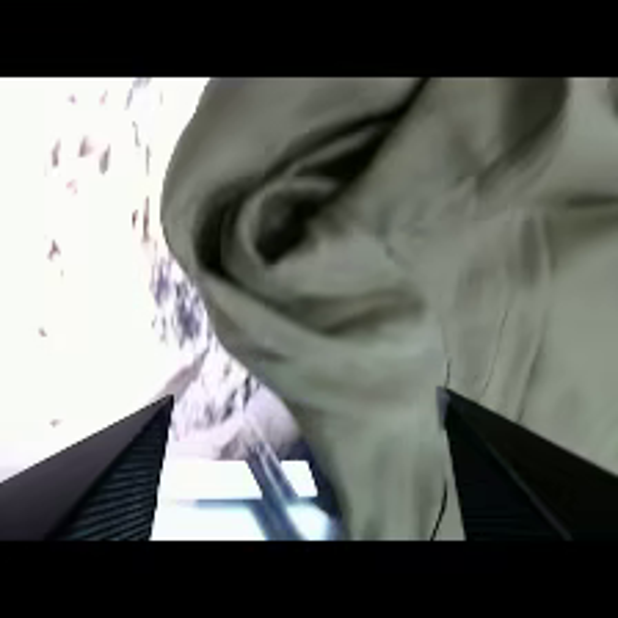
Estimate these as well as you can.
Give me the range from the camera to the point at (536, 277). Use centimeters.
32 cm
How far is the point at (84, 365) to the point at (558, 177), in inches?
9 in
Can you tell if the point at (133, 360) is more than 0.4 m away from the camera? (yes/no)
no
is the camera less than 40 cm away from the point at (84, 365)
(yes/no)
yes
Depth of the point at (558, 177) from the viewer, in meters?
0.31 m
